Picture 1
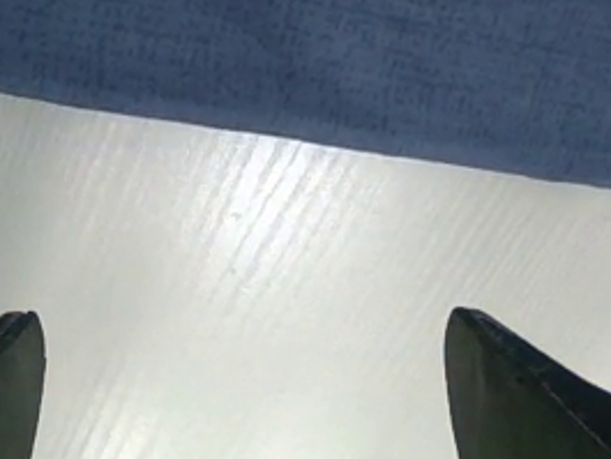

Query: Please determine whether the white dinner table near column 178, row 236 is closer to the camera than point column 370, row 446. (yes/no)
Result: Yes.
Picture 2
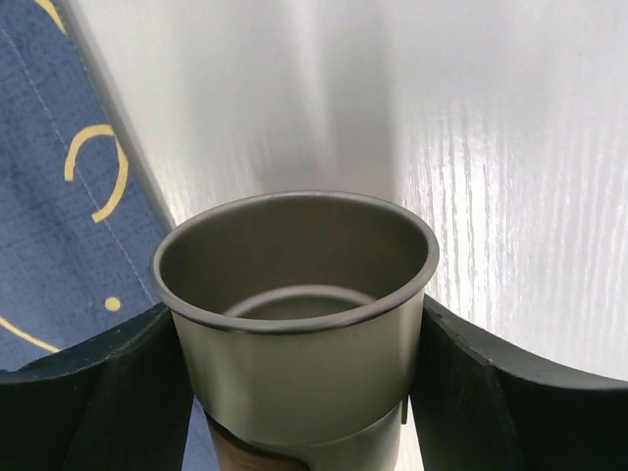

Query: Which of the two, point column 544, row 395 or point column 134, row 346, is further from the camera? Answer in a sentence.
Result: Point column 134, row 346, it's more distant.
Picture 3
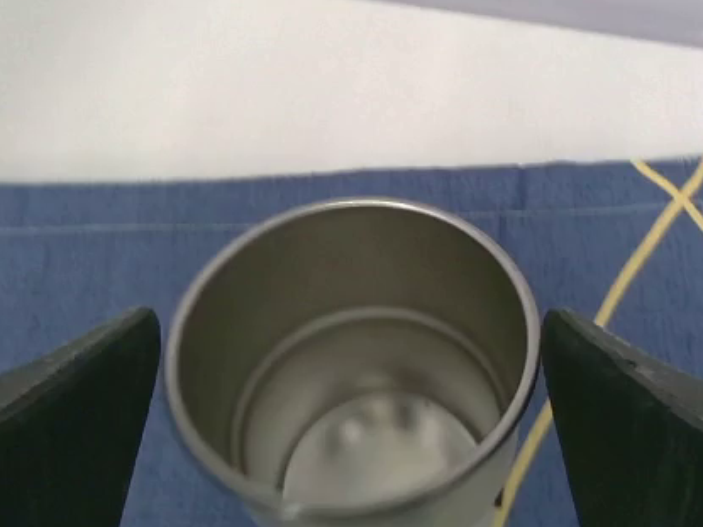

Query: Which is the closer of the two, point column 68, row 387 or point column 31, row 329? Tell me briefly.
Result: Should be point column 68, row 387.
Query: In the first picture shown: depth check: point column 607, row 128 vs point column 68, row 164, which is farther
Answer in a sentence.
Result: Point column 607, row 128 is further away.
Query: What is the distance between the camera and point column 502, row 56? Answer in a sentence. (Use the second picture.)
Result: It's roughly 4.9 inches from the lens.
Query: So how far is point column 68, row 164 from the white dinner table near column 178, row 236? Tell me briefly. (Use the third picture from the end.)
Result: Best guess: 1.6 inches.
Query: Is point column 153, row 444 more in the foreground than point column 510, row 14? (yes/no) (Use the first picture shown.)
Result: No.
